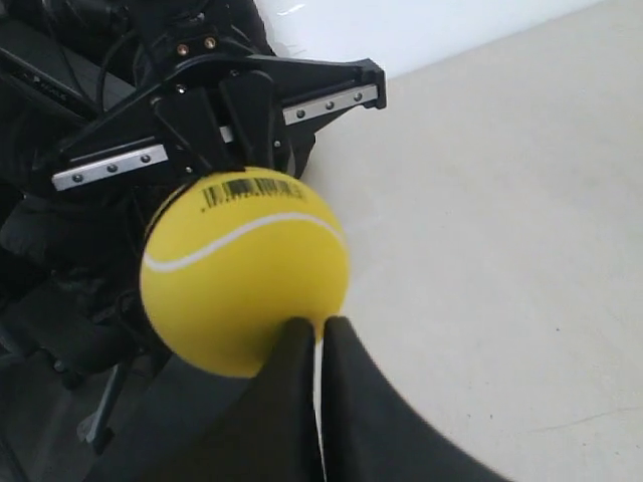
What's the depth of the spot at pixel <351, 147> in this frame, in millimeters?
715

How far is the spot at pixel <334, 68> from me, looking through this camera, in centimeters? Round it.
23

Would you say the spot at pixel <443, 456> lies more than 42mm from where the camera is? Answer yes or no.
yes

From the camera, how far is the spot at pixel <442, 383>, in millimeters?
361

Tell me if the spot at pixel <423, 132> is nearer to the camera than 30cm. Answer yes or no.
no

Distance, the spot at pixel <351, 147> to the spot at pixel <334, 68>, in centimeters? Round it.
48

